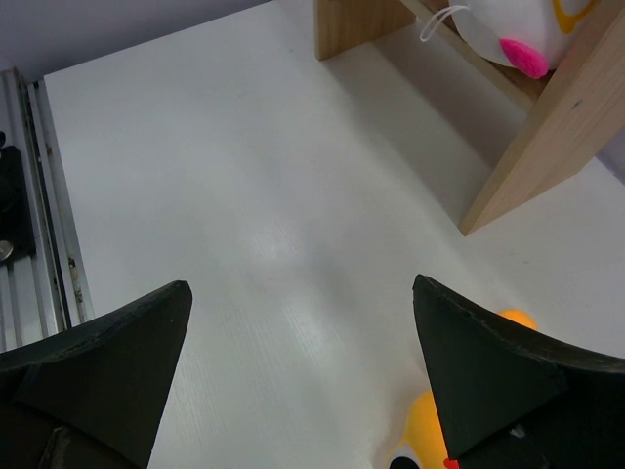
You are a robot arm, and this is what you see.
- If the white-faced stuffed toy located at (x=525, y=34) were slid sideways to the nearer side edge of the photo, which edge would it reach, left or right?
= right
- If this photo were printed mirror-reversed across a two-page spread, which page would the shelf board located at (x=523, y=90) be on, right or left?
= left
